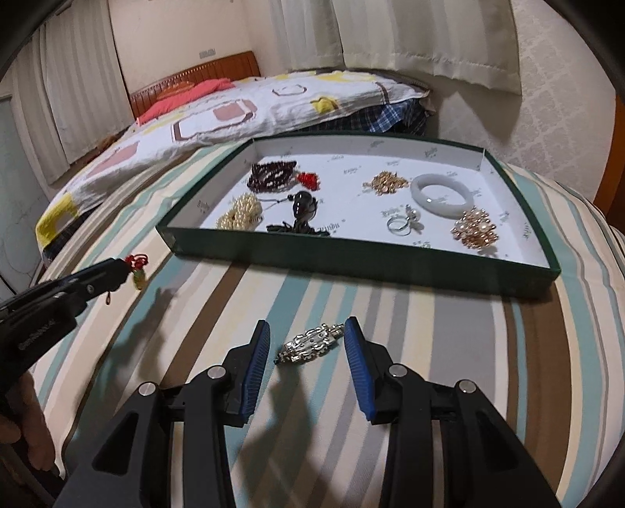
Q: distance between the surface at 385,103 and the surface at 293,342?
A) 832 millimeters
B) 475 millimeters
A)
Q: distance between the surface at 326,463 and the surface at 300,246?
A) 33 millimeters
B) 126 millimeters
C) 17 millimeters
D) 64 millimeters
B)
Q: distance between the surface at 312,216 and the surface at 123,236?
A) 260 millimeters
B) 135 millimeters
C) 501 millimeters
A)
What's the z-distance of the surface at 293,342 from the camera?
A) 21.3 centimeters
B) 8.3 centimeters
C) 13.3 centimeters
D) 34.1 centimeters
C)
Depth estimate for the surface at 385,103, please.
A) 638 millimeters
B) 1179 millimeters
A)
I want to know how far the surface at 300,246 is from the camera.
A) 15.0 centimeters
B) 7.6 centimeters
A)
